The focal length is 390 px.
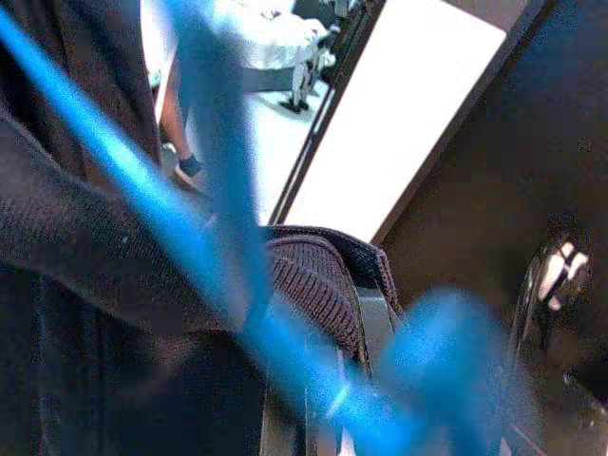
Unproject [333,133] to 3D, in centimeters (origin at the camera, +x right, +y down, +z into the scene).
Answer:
(8.9, -27.2, 116.1)

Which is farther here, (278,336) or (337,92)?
(337,92)

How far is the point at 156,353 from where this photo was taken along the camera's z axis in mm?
91

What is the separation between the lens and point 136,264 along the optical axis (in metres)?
0.067

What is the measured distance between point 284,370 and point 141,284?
3.2 centimetres

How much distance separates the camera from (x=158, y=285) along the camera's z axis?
67 millimetres

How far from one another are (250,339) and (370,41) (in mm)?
1119

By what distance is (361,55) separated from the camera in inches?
41.73

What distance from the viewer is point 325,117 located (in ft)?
3.819

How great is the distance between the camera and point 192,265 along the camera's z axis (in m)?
0.063

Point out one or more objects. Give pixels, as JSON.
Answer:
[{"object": "ribbed hem", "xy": [313, 285]}]

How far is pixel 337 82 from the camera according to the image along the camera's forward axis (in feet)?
3.635

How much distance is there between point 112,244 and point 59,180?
16 millimetres

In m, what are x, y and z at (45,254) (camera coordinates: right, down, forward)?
(-0.046, 0.005, 0.067)

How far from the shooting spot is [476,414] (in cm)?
5.6

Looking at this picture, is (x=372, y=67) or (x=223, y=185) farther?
(x=372, y=67)

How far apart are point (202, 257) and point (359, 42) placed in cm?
111.3
